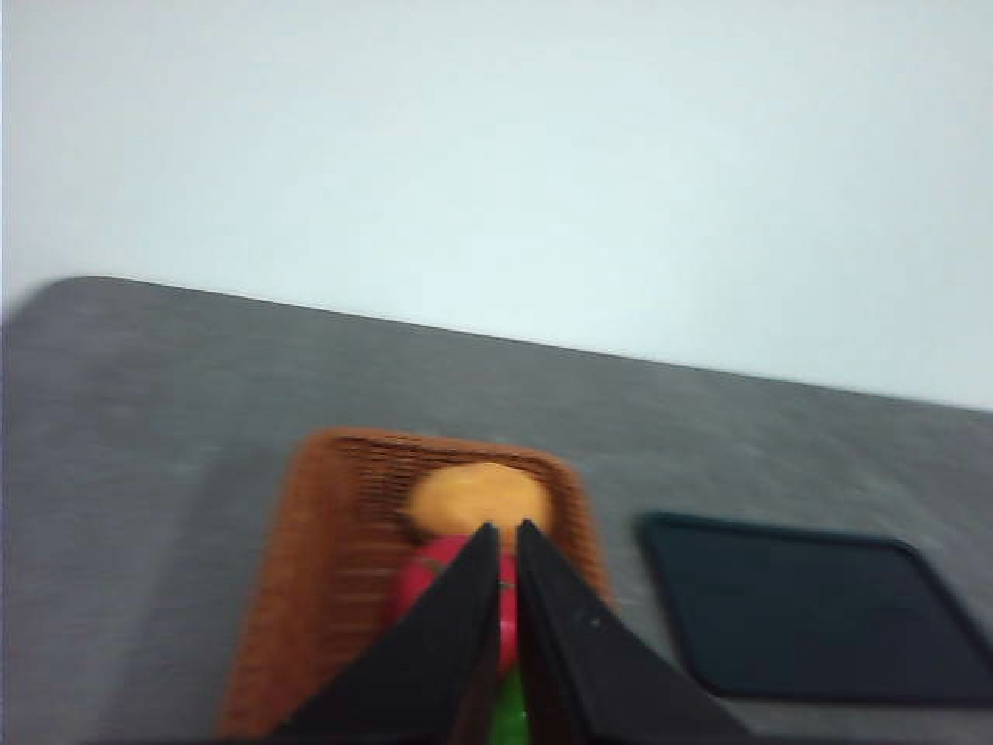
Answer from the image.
Query: To grab the basket seen at x=326, y=575, do I steer left or right?
Result: left
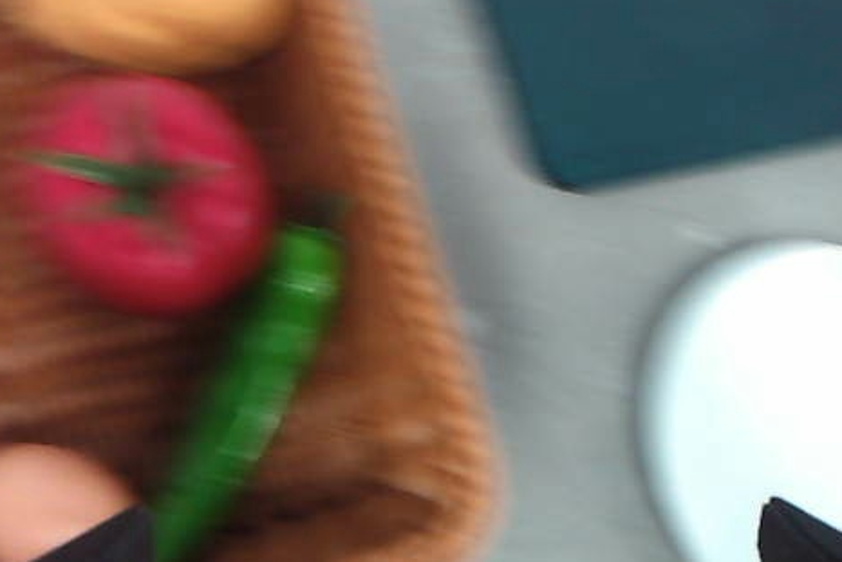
Query: To grab the egg, do I steer left or right?
Result: left
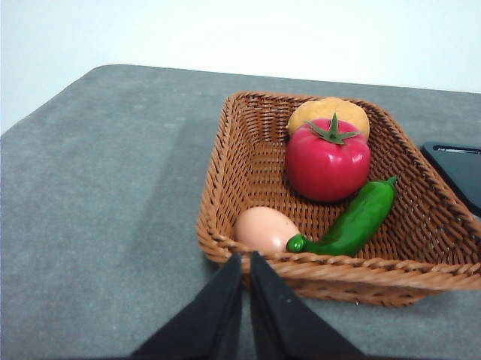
Query: To grab the egg seen at x=264, y=230, do I steer left or right?
Result: right
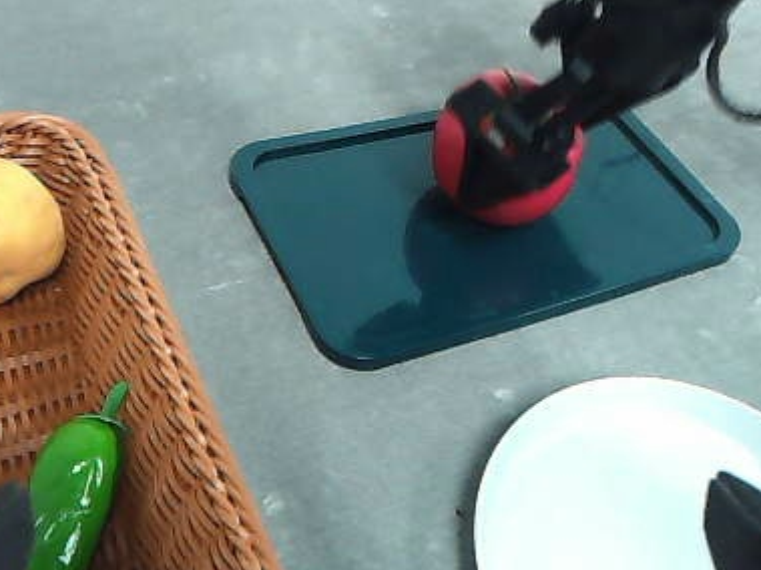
Query: To grab the shiny green pepper seen at x=57, y=544, do I steer left or right?
Result: left
